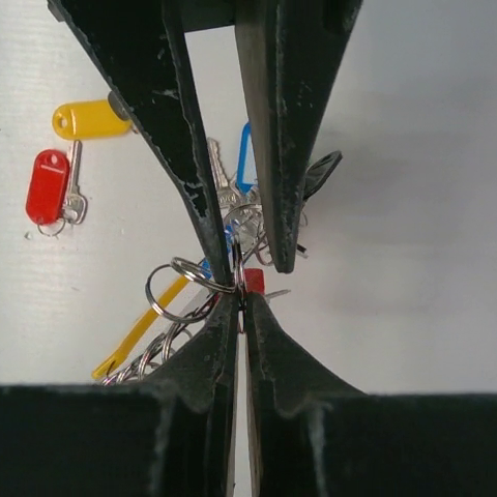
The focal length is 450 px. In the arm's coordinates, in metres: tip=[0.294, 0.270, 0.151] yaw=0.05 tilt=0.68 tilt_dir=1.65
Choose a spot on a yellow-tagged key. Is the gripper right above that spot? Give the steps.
Yellow-tagged key: at (86, 119)
Where the gripper would land: (248, 228)
Error right in the picture ~ -0.100 m
Error up in the picture ~ 0.068 m
Picture right, in the arm's axes = (cos(yaw), sin(yaw)) = (cos(0.05), sin(0.05)) = (0.999, 0.050)
Picture up, in the arm's axes = (-sin(yaw), cos(yaw)) = (-0.050, 0.999)
Move = error right * picture right + error up * picture up = -0.100 * (0.999, 0.050) + 0.068 * (-0.050, 0.999) = (-0.103, 0.063) m
Goal = tip + move = (0.294, 0.270) + (-0.103, 0.063) = (0.191, 0.333) m
Distance to move = sqrt((-0.103)**2 + 0.063**2) = 0.121 m
Lined up (within 0.02 m)? 0.121 >= 0.02, so no
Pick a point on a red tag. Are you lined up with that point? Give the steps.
Red tag: at (50, 178)
Where the gripper would land: (248, 228)
Error right in the picture ~ -0.125 m
Error up in the picture ~ 0.032 m
Picture right, in the arm's axes = (cos(yaw), sin(yaw)) = (cos(0.05), sin(0.05)) = (0.999, 0.050)
Picture up, in the arm's axes = (-sin(yaw), cos(yaw)) = (-0.050, 0.999)
Move = error right * picture right + error up * picture up = -0.125 * (0.999, 0.050) + 0.032 * (-0.050, 0.999) = (-0.126, 0.026) m
Goal = tip + move = (0.294, 0.270) + (-0.126, 0.026) = (0.168, 0.296) m
Distance to move = sqrt((-0.126)**2 + 0.026**2) = 0.129 m
Lined up (within 0.02 m)? 0.129 >= 0.02, so no
